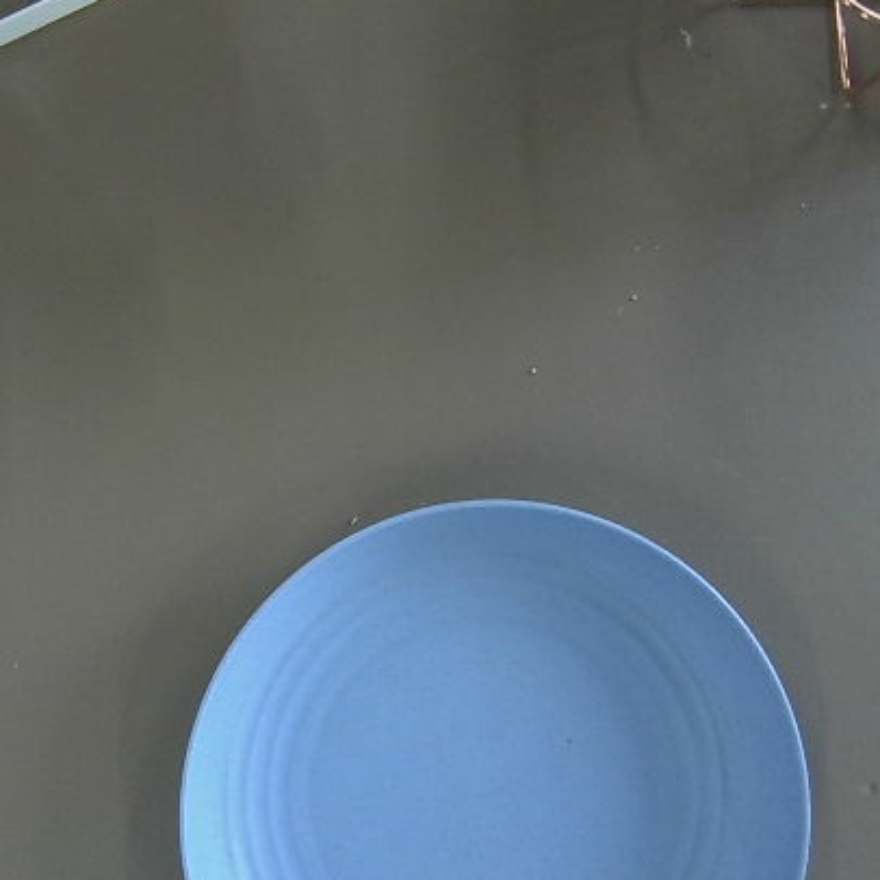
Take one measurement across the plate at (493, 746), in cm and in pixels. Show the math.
Real size ≈ 22.0 cm
Edges: (191, 740), (798, 740)
Size in the image = 798 - 191 = 607 px
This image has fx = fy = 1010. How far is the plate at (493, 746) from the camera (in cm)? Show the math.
Depth = focal length * real size / size in the image = 1010 * 22.0 / 607 = 36.6 cm
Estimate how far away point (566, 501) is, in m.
0.39
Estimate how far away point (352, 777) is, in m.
0.38
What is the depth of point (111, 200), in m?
0.38
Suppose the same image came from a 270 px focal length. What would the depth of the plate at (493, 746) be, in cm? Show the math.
Depth = focal length * real size / size in the image = 270 * 22.0 / 607 = 9.8 cm
